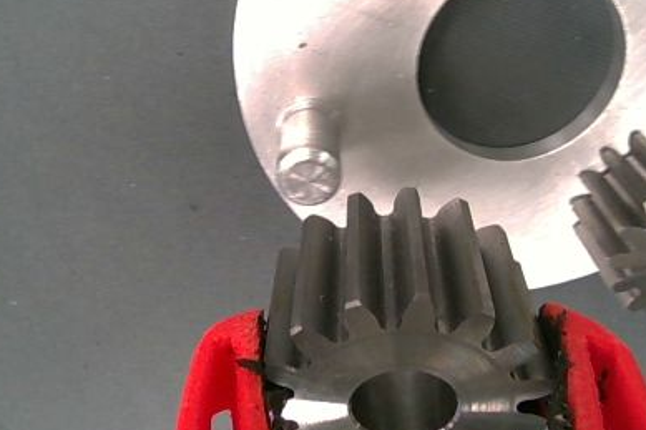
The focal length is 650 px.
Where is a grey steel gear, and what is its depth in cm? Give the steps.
Location: (406, 349)
Endpoints: (268, 375), (530, 308)
Apparent size = sqrt((530 - 268)^2 + (375 - 308)^2) = 270 px
True size: about 3.6 cm
Distance from the camera = focal length * true size / apparent size = 650 * 3.6 / 270 = 8.7 cm
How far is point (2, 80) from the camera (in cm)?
16.2
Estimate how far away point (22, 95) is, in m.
0.164
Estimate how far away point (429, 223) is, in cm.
9.8
